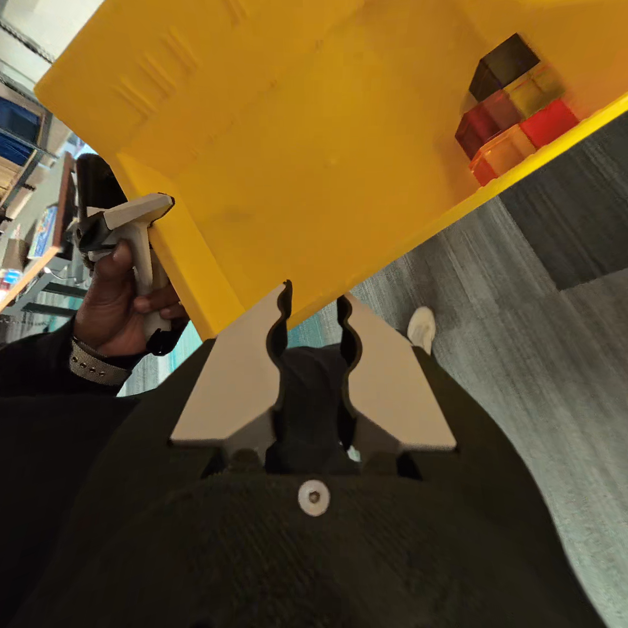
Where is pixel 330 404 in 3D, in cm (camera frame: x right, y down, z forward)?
(2.0, 10.8, 32.5)

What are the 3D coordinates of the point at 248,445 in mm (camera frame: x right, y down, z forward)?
(-16, 33, 67)

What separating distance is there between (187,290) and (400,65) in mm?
232

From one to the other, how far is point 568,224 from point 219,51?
124.8cm

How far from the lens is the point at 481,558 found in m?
0.04

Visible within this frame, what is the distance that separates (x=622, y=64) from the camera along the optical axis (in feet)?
0.44

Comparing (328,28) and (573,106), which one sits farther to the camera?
(328,28)

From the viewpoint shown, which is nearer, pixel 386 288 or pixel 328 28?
pixel 328 28

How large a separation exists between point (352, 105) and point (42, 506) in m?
0.35

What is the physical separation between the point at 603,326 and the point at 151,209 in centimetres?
124.5

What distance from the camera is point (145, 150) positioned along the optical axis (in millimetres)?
221

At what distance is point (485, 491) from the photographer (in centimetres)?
5.4

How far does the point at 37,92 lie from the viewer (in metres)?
0.17

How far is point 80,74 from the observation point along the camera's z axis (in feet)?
0.55

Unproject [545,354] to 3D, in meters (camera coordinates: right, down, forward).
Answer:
(0.791, 0.139, 0.916)

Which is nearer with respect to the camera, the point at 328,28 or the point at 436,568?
the point at 436,568

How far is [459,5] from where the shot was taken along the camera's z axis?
0.19m

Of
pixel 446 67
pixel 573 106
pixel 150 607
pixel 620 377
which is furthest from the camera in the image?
pixel 620 377

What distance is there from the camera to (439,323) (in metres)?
1.10

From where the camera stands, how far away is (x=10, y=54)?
2382mm

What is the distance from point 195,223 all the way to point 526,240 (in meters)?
1.21

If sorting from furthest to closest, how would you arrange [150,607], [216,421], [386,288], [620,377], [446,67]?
1. [386,288]
2. [620,377]
3. [446,67]
4. [216,421]
5. [150,607]

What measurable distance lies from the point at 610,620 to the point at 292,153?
140.3 centimetres
